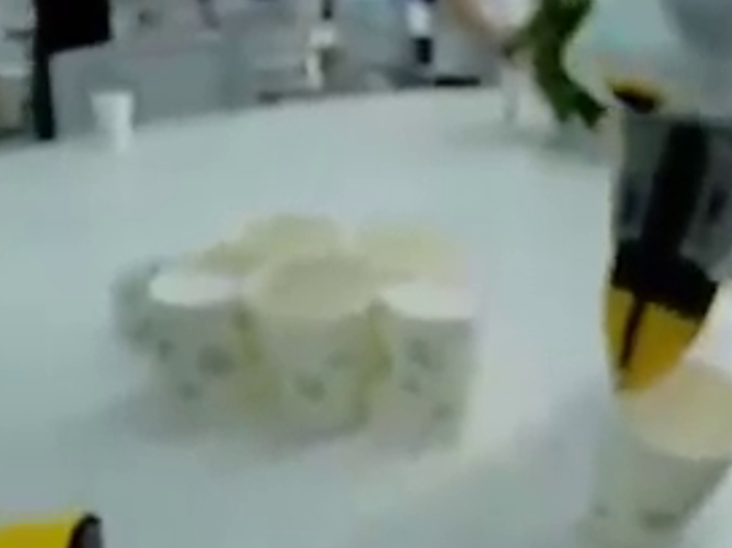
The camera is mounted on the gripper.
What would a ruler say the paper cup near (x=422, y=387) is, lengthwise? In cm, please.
Approx. 9.1 cm
